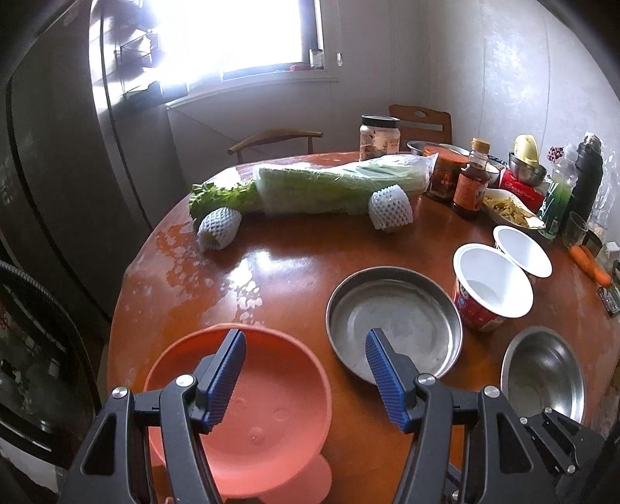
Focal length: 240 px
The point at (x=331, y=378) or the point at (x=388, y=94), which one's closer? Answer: the point at (x=331, y=378)
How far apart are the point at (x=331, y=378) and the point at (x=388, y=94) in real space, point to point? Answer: 1513 mm
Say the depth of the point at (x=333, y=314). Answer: 228 mm
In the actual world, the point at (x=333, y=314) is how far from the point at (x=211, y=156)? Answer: 1232 mm
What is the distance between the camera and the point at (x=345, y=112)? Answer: 1123 mm
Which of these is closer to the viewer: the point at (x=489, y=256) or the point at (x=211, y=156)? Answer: the point at (x=489, y=256)
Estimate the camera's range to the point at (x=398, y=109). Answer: 974 mm
